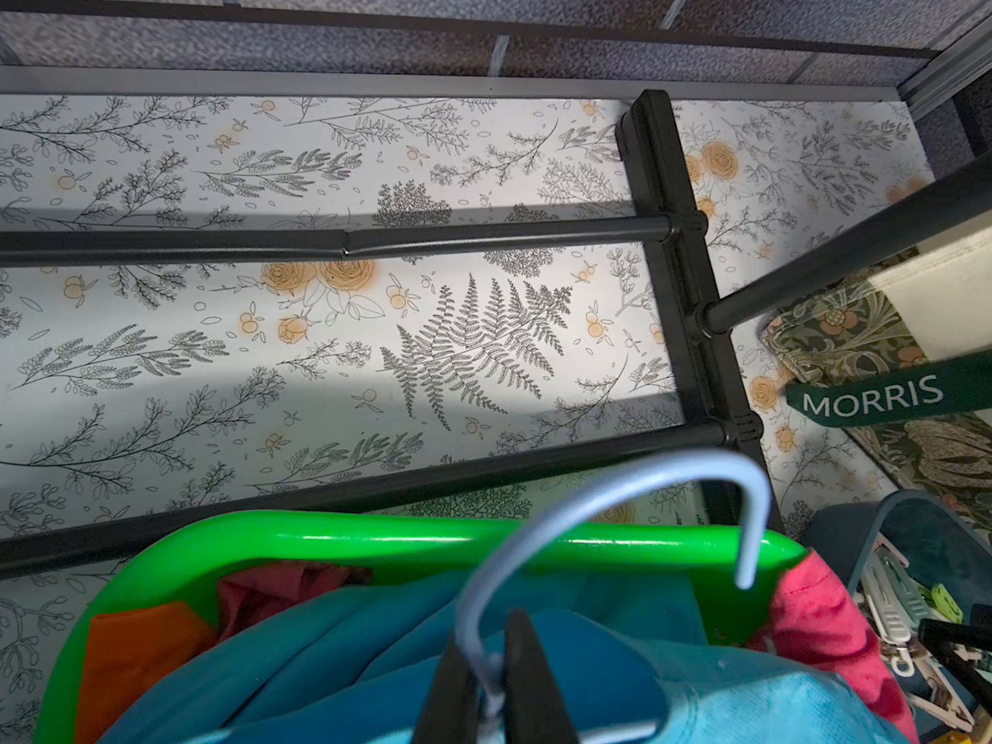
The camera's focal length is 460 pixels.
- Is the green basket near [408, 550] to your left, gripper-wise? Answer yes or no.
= Yes.
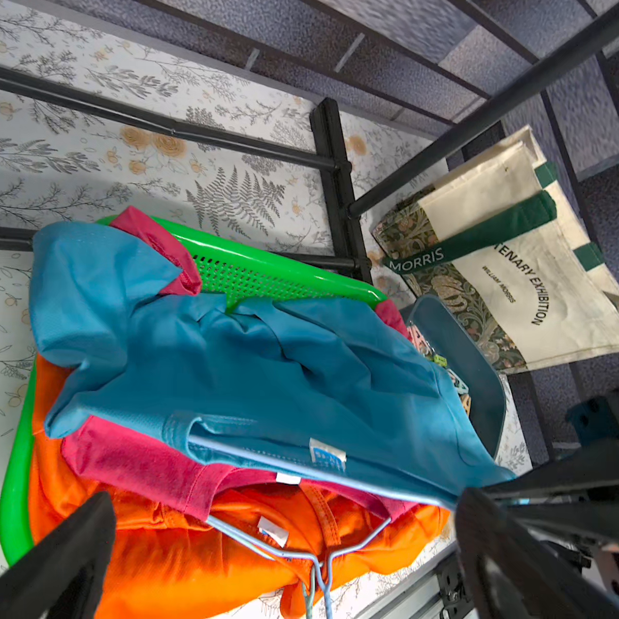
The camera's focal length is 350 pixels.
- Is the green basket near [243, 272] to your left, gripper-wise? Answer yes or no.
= Yes.
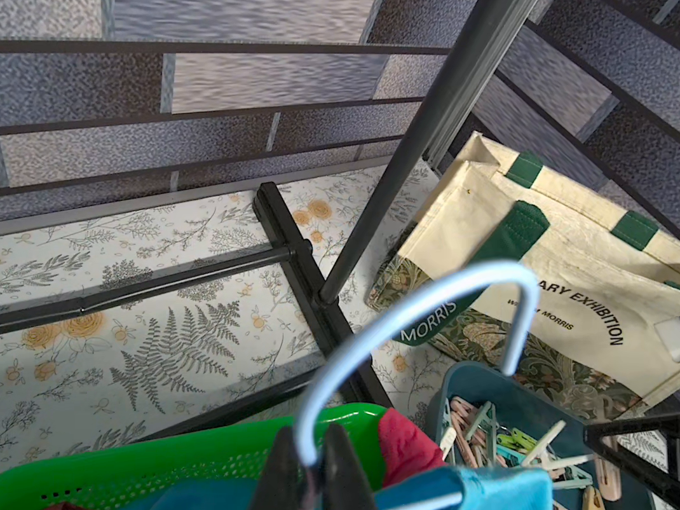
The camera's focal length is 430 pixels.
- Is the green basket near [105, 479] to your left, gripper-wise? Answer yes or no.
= Yes.
